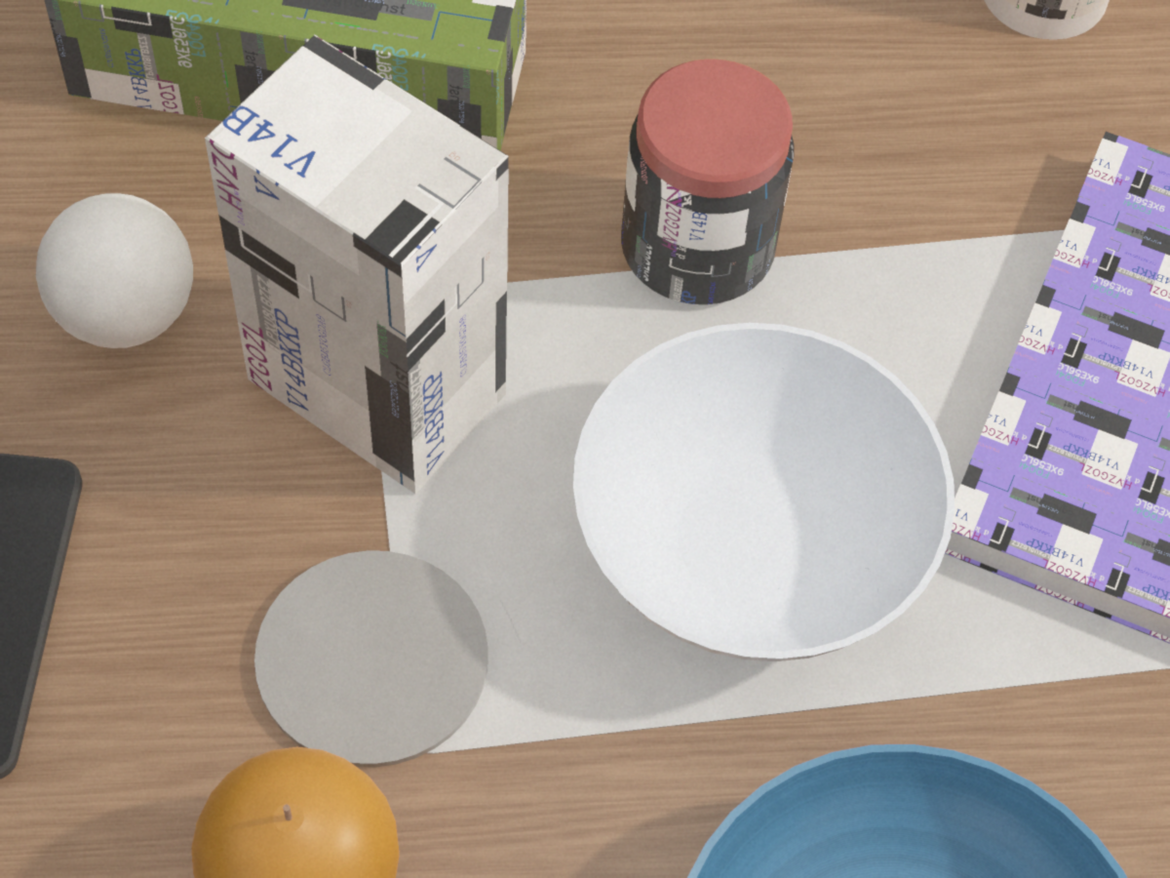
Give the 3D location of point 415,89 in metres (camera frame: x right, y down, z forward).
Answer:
(-0.076, -0.157, 1.007)

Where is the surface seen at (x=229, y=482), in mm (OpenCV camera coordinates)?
(-152, 19, 959)

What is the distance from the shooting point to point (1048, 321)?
0.989 m

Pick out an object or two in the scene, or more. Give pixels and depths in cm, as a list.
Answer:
- bowl [763, 491]: 96.0 cm
- jar [706, 181]: 93.0 cm

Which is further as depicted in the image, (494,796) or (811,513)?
(811,513)

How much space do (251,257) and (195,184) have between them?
0.164 meters

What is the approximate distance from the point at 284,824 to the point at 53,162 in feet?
1.245

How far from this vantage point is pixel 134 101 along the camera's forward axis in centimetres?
105.4

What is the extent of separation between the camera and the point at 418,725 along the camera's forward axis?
0.901m

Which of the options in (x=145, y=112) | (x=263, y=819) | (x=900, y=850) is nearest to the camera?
(x=263, y=819)

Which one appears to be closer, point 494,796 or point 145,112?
point 494,796

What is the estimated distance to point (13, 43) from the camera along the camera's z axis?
1074mm

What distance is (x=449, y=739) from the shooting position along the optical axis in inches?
35.53

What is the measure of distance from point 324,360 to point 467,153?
12.6cm

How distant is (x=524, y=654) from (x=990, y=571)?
0.201 m

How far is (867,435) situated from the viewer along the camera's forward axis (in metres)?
0.951

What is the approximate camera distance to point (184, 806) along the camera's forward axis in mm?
885

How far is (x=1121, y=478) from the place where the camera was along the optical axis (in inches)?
37.43
